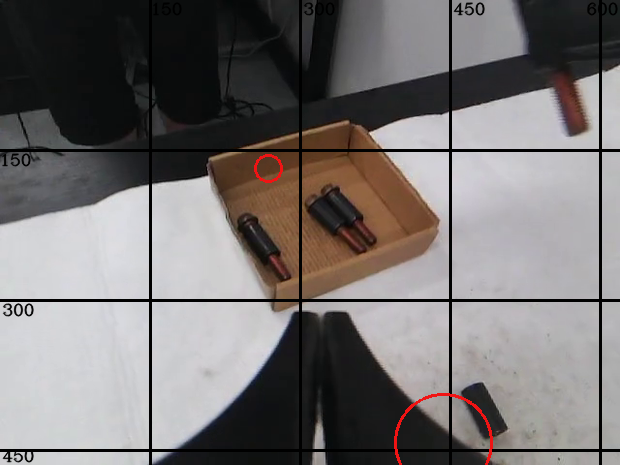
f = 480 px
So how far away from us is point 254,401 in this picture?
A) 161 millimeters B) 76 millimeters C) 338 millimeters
B)
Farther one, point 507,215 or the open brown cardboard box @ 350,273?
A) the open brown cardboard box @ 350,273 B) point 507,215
B)
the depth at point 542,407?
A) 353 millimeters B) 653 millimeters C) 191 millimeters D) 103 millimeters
A)
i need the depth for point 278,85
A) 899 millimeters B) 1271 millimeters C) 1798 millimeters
C)
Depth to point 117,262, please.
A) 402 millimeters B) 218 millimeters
A)
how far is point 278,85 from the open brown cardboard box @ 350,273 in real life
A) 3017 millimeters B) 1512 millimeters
B)
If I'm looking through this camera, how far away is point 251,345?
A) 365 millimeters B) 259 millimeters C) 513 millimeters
A)
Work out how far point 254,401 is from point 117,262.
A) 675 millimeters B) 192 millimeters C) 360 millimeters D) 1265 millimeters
C)
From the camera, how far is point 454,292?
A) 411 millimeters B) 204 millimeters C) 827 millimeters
A)
